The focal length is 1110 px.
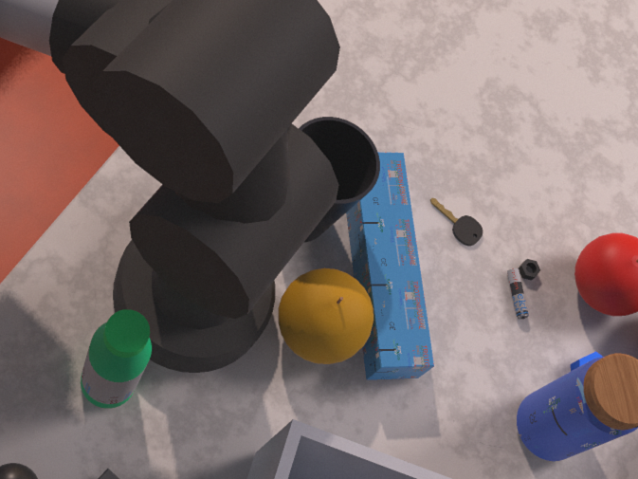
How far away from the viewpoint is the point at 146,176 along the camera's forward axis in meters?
0.934

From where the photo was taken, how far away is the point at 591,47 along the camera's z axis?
1116 millimetres

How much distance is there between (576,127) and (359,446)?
452mm

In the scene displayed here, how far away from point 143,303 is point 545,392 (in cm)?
33.0

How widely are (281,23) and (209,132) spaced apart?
77 millimetres

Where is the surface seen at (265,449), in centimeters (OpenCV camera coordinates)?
(-4.0, 15.7, 83.0)

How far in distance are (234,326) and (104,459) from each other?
141 mm

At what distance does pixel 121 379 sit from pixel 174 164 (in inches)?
8.61

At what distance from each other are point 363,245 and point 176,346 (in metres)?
0.182

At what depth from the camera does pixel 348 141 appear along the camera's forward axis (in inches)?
35.13

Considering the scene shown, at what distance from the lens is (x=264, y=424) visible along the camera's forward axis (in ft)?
2.897

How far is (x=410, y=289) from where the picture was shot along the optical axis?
91.8 centimetres

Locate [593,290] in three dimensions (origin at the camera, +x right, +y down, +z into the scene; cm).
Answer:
(23.8, 4.4, 96.2)

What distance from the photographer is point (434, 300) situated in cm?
96.5

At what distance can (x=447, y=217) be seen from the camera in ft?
3.271

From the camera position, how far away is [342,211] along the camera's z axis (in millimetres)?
876

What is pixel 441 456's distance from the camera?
0.913 metres

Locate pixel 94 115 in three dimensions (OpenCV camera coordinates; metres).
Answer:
(-0.145, -0.080, 0.712)
